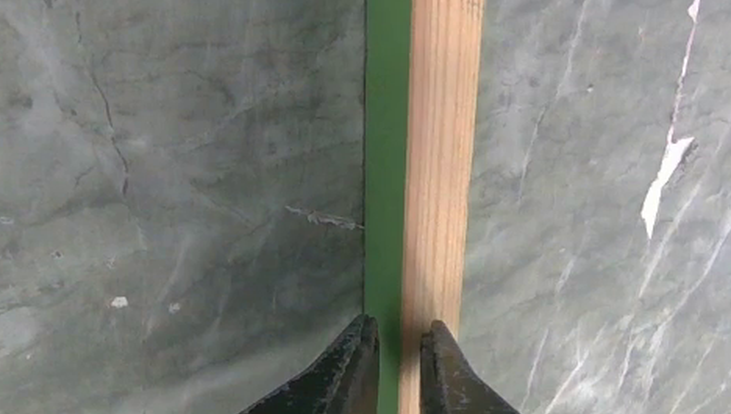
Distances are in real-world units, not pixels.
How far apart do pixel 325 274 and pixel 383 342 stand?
0.068 ft

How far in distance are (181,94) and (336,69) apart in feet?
0.101

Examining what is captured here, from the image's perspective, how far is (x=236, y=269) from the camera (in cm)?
14.7

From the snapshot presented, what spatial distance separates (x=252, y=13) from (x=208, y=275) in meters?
0.054

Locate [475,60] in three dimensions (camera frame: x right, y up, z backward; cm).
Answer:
(2.1, 2.8, -12.9)

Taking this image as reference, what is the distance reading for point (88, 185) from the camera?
5.06 inches

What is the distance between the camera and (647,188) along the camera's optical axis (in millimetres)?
192

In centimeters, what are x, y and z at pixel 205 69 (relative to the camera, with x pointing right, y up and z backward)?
(-2.9, 2.5, -12.9)

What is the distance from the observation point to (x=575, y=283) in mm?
194

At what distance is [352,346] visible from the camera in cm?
12.1

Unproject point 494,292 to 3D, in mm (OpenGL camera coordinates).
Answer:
(36, -24, -182)

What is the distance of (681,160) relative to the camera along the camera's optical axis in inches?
7.62

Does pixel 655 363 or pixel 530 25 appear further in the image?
pixel 655 363

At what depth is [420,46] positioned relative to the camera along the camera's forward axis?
124 mm

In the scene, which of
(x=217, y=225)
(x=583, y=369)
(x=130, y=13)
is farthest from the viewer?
(x=583, y=369)

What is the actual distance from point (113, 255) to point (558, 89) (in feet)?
0.355

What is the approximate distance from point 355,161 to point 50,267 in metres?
0.063

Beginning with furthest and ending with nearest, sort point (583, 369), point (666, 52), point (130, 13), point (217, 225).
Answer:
point (583, 369) → point (666, 52) → point (217, 225) → point (130, 13)

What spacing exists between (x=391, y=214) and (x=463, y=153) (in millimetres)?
20

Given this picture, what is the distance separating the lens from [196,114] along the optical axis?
0.432 feet

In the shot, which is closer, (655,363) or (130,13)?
(130,13)

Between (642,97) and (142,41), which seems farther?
(642,97)

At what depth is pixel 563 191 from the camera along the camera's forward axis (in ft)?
0.586
